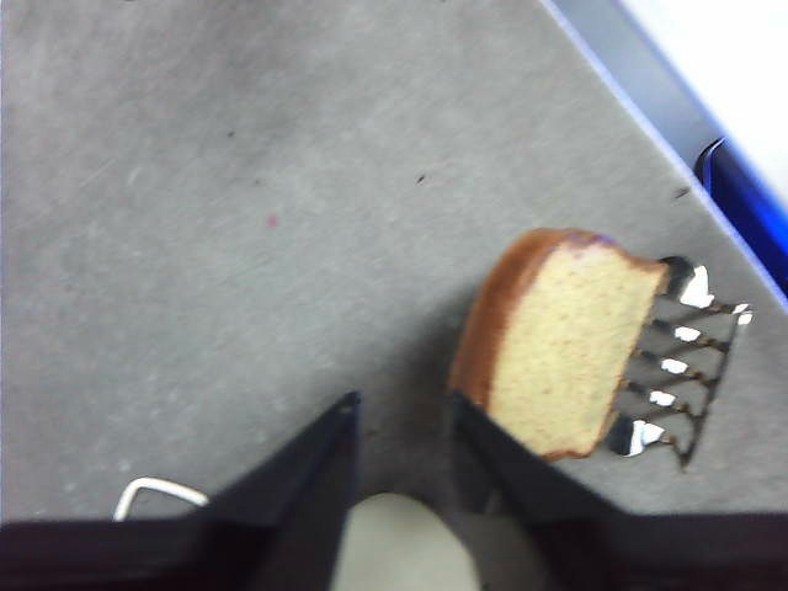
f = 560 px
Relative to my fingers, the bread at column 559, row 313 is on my right.
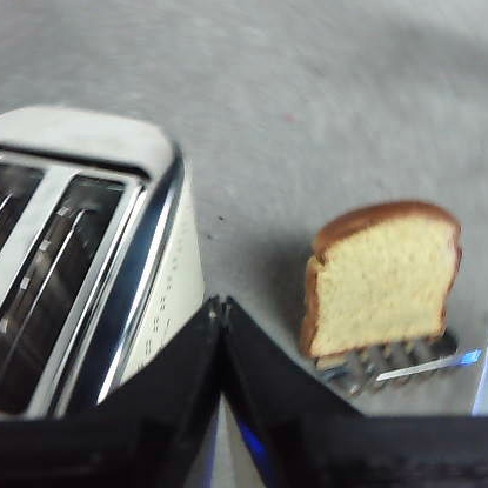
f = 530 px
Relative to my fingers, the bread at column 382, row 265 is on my right.
